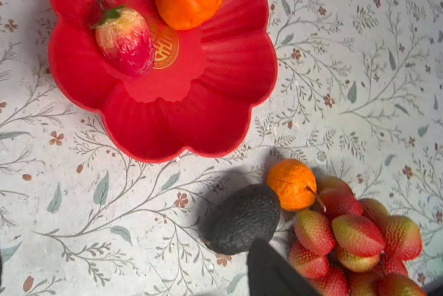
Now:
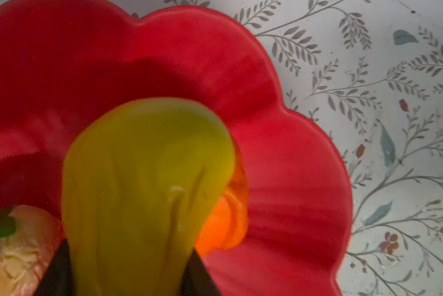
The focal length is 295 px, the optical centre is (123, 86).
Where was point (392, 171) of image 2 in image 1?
[290, 17]
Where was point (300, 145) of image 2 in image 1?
out of view
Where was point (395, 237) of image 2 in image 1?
[299, 51]
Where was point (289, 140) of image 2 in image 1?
out of view
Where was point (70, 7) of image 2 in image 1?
out of view
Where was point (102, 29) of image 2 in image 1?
out of view
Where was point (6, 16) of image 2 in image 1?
out of view
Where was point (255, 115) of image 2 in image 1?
out of view
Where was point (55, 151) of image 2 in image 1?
out of view
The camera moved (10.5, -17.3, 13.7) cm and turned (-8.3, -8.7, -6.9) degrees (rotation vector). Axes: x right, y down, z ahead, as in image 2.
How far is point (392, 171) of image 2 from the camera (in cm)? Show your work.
Match in image 1: (290, 17)
Lens distortion: small, but non-square pixels can throw off triangulation
Depth by eye ≈ 22.0 cm
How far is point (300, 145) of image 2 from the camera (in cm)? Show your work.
Match in image 1: out of view, so can't triangulate
Depth by eye ≈ 15.9 cm
